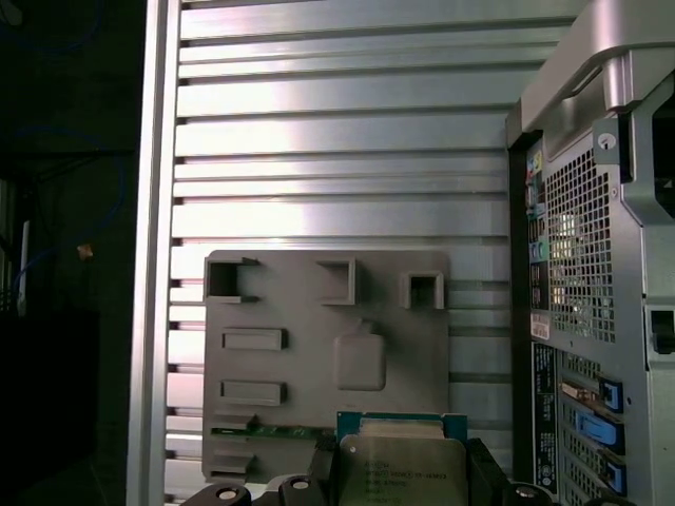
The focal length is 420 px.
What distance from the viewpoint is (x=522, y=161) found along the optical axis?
0.349 meters

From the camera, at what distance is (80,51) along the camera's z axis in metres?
1.387

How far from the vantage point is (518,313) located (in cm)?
34.1

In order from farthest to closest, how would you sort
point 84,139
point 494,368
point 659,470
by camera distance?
point 84,139 → point 494,368 → point 659,470

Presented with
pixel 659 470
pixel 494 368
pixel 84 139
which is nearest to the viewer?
pixel 659 470

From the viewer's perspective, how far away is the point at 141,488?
390 mm

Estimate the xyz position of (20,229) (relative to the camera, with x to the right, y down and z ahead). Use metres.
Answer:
(-1.003, -0.096, 1.309)

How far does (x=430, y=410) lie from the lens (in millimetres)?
358

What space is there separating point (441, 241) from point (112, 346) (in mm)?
1282

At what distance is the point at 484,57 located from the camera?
1.234ft

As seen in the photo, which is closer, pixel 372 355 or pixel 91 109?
pixel 372 355

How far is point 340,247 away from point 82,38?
1.511 m

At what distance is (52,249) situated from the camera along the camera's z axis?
1.348 m

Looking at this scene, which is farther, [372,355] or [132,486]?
[132,486]

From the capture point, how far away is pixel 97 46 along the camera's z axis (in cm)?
138.1

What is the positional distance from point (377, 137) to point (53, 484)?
1546 mm

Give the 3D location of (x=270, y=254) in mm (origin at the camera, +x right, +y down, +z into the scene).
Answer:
(-61, -4, 386)

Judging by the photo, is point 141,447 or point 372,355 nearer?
point 372,355

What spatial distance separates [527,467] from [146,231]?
0.397 m

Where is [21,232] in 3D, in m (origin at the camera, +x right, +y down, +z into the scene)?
(-1.002, -0.086, 1.313)

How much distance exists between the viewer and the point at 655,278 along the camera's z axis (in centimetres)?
19.3

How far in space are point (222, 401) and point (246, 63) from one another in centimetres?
32.0

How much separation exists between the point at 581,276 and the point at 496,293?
0.113 m
